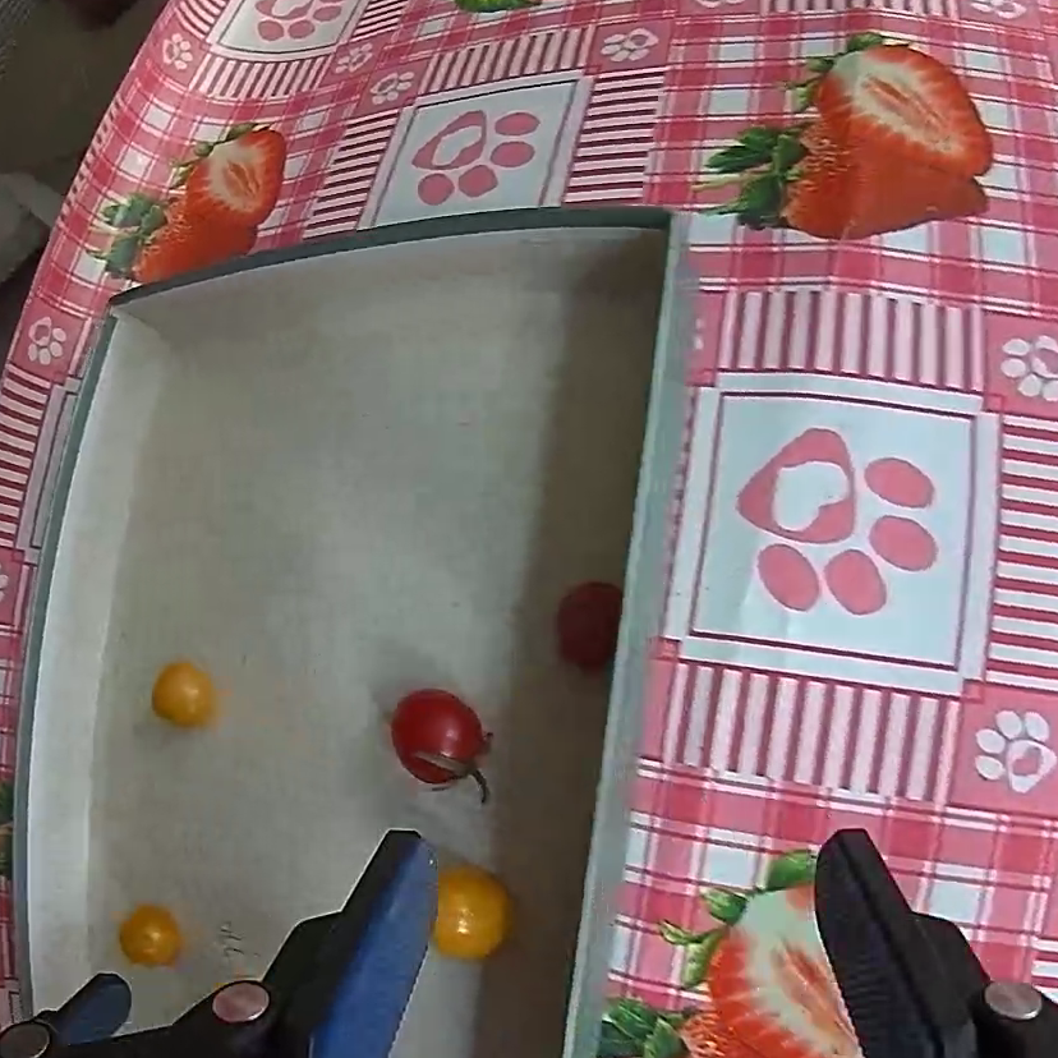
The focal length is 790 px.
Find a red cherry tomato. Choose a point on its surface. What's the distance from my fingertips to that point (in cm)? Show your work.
Where the fingertips would meet: at (629, 864), depth ≈ 12.9 cm
Red cherry tomato: at (440, 743), depth ≈ 18.1 cm
Ahead = object depth − fingertip depth = 18.1 − 12.9 = 5.2 cm
Right of the fingertips ≈ -4.4 cm
Down from the fingertips ≈ -1.4 cm
Straight-line distance = √(ahead² + right² + down²) = √(5.2² + (-4.4)² + (-1.4)²) = 7.0 cm
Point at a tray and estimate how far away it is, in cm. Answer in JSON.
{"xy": [340, 470], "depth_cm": 21.9}
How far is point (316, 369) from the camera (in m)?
0.227
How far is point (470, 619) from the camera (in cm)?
20.2
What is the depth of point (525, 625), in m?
0.197
